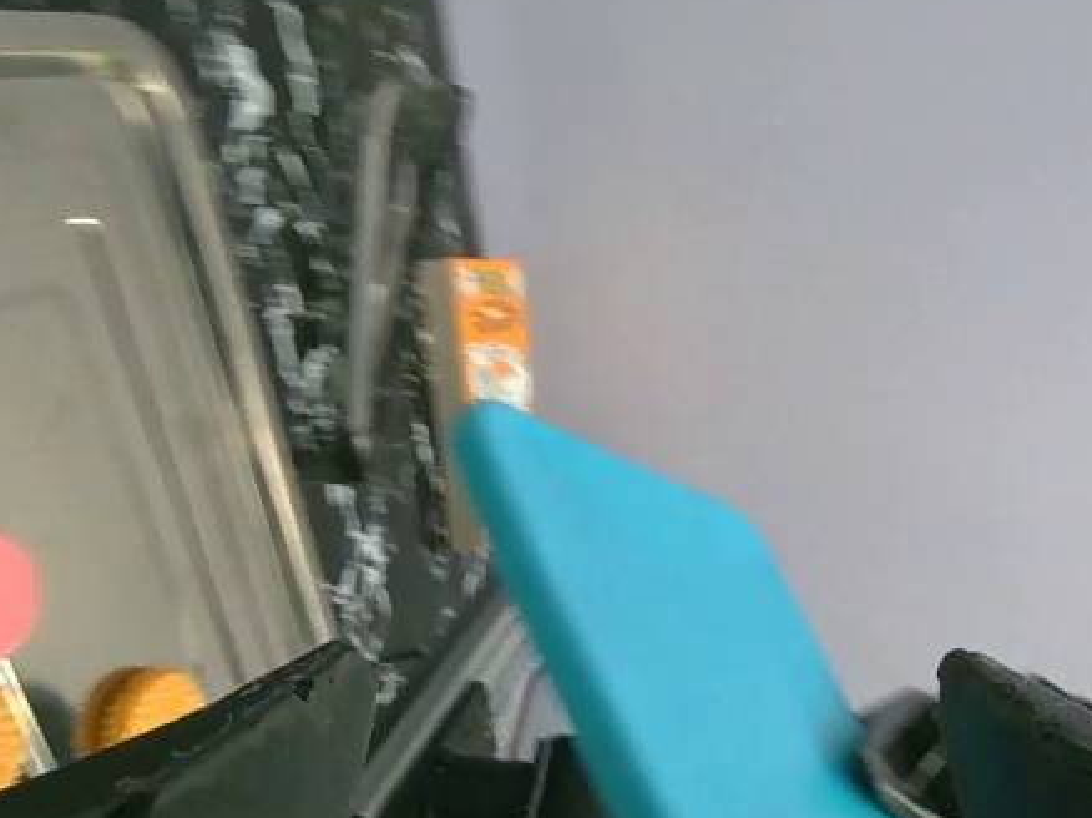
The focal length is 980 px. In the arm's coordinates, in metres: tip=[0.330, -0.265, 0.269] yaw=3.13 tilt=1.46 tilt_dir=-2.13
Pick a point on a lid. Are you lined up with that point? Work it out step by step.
Lid: pixel (694, 724)
Where the gripper would land, going straight down: left of the picture
Offset right in the picture: about 0.113 m
Offset up in the picture: about -0.015 m
Picture right, in the arm's axes = (cos(yaw), sin(yaw)) = (cos(3.13), sin(3.13)) = (-1.000, 0.012)
Picture up, in the arm's axes = (-sin(yaw), cos(yaw)) = (-0.012, -1.000)
Move = offset right * picture right + offset up * picture up = 0.113 * (-1.000, 0.012) + (-0.015) * (-0.012, -1.000) = (-0.113, 0.016) m
Target = tip + move = (0.330, -0.265) + (-0.113, 0.016) = (0.217, -0.249) m
Length of the move = sqrt((-0.113)^2 + 0.016^2) = 0.114 m
Lined up (within 0.02 m)? 0.114 >= 0.02, so no
